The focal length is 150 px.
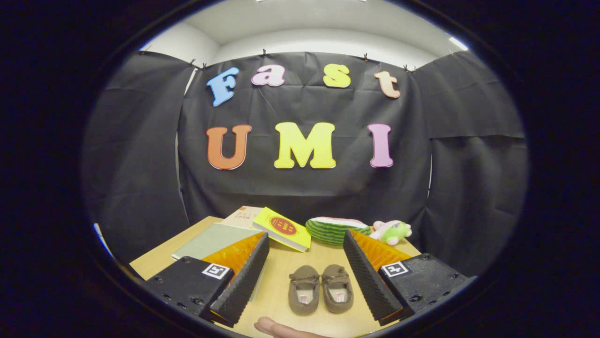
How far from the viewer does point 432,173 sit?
2.377 feet

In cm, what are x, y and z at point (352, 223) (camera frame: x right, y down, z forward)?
(19.6, 24.7, 56.1)

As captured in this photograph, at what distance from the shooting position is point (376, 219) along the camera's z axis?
2.738 ft

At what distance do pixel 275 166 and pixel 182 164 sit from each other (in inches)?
28.61

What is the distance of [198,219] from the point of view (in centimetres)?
86.5

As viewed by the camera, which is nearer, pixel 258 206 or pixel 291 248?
pixel 291 248

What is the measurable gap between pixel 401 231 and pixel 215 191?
1.060 meters

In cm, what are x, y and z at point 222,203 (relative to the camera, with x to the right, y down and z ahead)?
(-53.2, 24.8, 86.3)

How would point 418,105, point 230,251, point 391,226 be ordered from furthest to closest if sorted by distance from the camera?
1. point 418,105
2. point 391,226
3. point 230,251

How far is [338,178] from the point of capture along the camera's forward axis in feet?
2.745

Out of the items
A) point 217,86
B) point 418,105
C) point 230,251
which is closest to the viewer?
point 230,251

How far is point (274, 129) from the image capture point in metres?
0.853

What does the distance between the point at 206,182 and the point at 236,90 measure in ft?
2.489

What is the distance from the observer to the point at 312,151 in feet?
2.777

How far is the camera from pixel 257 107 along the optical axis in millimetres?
840

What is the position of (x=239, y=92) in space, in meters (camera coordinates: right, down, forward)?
(-0.447, -0.617, 0.833)

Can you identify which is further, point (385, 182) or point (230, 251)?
point (385, 182)

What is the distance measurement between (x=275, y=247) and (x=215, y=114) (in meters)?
0.996

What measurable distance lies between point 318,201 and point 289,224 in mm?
254

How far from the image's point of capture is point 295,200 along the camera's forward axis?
84.8 centimetres

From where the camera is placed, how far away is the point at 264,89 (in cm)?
83.5

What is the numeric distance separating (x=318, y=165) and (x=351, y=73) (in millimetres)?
796

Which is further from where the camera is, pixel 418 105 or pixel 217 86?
pixel 217 86
